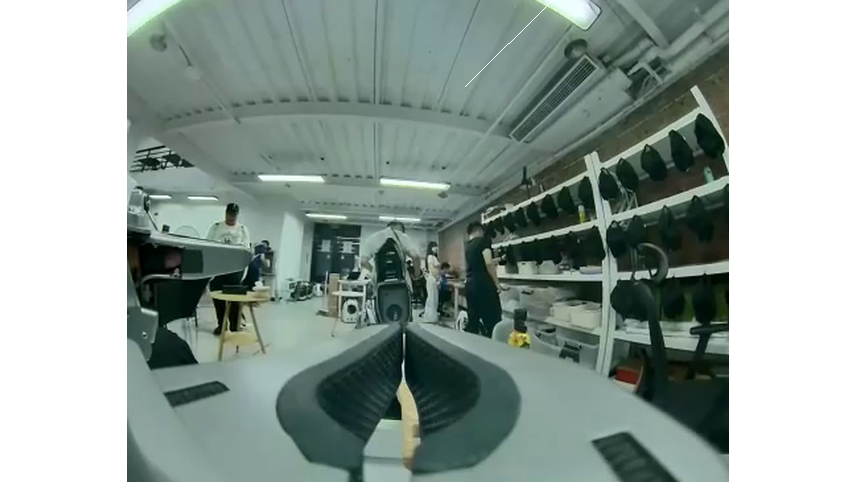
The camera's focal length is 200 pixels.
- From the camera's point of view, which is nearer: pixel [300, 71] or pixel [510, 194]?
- Pixel [300, 71].
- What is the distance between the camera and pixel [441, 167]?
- 3.72 m.
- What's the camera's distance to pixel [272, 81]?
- 1.41 m.
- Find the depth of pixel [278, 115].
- 1.72 m.
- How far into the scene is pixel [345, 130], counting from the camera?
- 2.48 m.
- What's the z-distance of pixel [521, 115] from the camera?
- 2.24 m.
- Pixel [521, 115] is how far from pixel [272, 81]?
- 3.06 m.
